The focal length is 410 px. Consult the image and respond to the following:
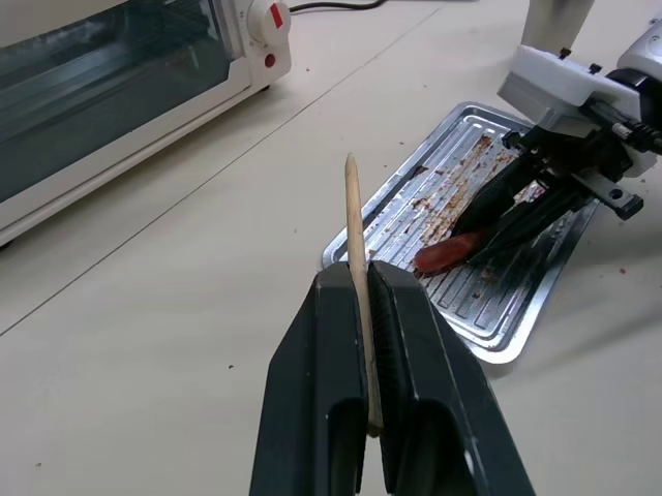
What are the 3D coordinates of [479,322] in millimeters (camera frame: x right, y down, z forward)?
(94, 46, 249)

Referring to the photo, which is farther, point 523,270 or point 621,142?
point 523,270

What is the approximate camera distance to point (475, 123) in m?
0.38

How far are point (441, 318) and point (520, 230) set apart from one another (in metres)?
0.22

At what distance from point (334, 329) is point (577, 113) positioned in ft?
0.66

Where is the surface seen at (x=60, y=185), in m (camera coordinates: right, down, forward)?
(-0.209, -0.050, 0.315)

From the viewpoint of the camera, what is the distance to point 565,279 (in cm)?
26.7

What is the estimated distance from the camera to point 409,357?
0.06 meters

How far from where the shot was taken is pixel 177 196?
34.9 cm

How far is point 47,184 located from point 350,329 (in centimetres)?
33.1

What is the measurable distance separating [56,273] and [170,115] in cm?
16.1

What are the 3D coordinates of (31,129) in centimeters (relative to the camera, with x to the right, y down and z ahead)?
(-21.7, -8.8, 29.5)

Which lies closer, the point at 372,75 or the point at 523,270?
the point at 523,270

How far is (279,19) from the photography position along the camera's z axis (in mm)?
362

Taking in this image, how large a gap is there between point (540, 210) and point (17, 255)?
1.288 ft

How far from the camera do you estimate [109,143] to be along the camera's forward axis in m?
0.33

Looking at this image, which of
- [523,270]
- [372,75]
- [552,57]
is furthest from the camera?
[372,75]

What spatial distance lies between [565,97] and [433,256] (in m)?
0.12

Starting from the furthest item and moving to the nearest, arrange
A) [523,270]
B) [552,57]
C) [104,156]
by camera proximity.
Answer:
1. [104,156]
2. [523,270]
3. [552,57]

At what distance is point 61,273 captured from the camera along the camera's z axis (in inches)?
12.18

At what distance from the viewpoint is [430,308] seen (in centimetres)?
7.4

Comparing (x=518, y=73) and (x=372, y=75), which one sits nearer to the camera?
(x=518, y=73)

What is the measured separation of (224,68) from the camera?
375 mm
